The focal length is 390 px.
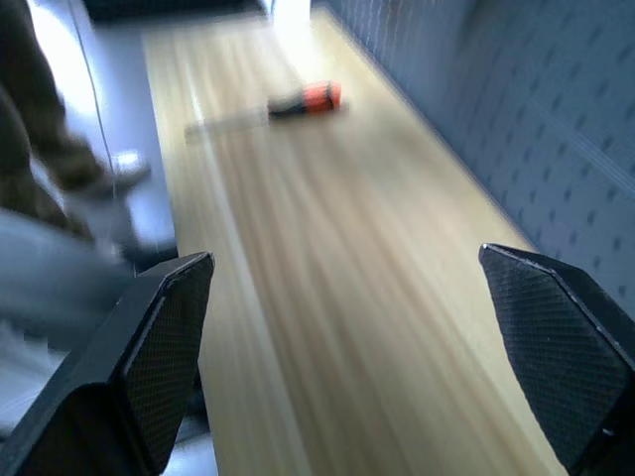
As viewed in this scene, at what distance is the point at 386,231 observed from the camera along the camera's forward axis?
346 millimetres

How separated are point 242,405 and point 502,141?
312 mm

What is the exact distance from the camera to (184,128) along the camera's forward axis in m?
0.447

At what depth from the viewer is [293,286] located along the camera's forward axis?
1.034 feet

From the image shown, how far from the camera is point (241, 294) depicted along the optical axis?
31.2cm

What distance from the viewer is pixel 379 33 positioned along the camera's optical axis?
1.685ft

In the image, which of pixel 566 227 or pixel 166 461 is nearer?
pixel 166 461

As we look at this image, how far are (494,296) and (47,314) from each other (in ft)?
1.176

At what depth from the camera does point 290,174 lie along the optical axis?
0.394m

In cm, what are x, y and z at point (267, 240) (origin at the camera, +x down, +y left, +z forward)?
(0.3, 3.8, 34.4)

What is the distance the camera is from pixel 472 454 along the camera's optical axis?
238 mm

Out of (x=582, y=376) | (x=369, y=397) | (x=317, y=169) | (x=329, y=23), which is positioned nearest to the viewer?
(x=582, y=376)

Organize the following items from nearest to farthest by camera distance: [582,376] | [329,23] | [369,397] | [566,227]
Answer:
1. [582,376]
2. [369,397]
3. [566,227]
4. [329,23]

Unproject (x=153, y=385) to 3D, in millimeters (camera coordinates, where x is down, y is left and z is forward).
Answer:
(25, 27, 66)

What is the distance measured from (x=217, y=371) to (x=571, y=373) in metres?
0.244

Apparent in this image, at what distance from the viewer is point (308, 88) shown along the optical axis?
0.490m

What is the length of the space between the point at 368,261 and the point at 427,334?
0.076 m

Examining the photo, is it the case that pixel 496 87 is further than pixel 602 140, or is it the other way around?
pixel 496 87

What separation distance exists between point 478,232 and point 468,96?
143 millimetres

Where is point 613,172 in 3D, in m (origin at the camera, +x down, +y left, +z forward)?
(-0.043, -0.204, 0.260)

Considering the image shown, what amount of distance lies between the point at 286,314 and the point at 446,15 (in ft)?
1.065

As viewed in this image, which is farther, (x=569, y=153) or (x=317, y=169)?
(x=317, y=169)

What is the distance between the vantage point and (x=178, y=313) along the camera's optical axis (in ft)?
0.254
